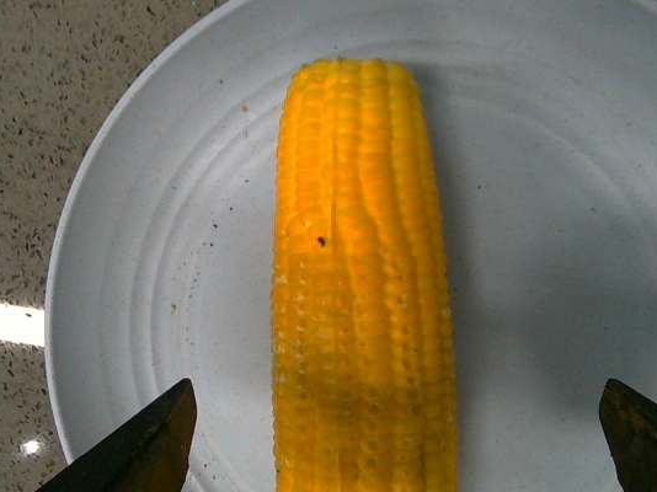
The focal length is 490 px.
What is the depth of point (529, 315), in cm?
14.9
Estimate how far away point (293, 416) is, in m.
0.12
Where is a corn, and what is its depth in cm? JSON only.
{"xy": [363, 368], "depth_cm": 11.2}
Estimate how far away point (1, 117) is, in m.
0.18
